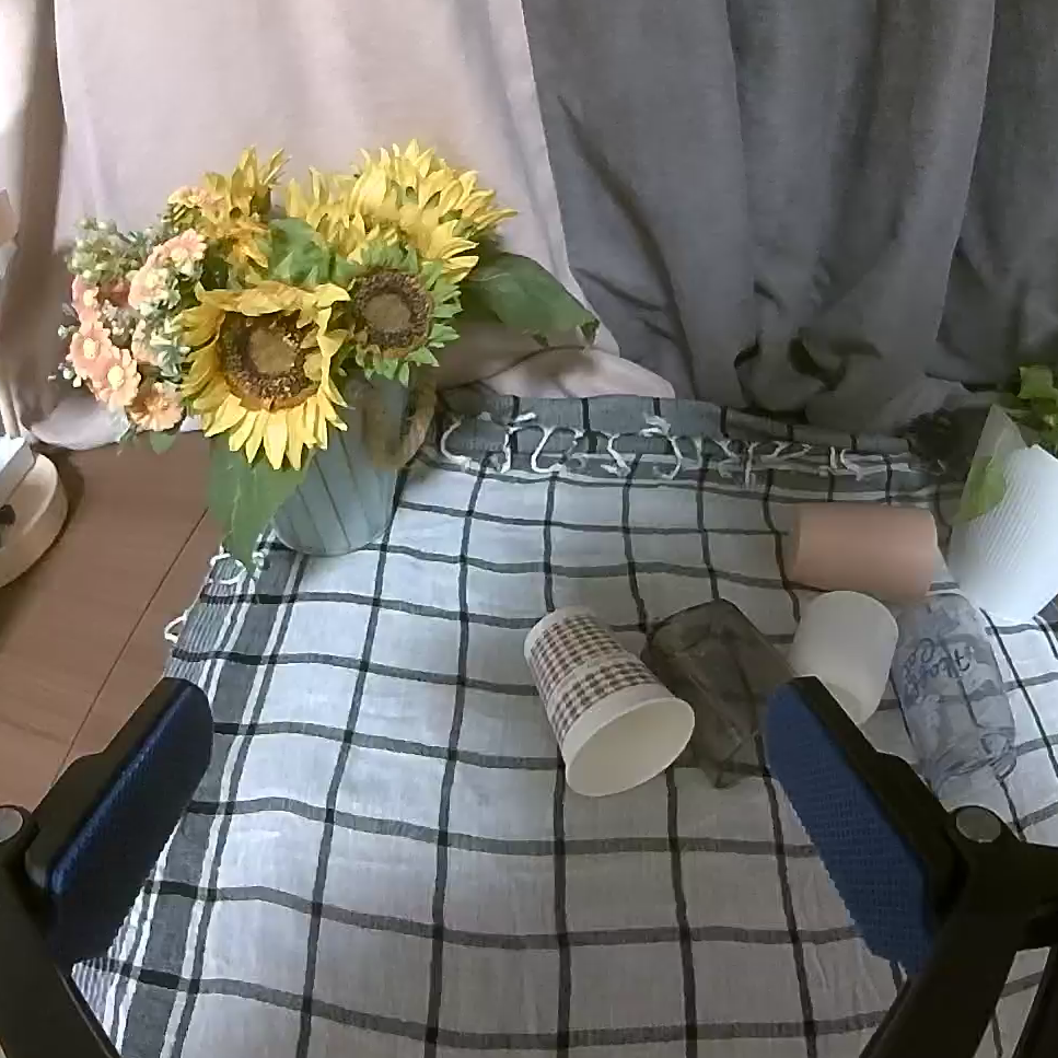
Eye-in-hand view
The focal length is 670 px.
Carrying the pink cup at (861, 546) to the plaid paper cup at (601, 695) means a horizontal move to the left in the frame.
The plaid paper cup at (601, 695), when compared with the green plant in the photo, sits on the left.
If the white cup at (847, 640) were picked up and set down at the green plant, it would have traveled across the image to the right.
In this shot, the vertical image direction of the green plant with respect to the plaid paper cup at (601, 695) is up.
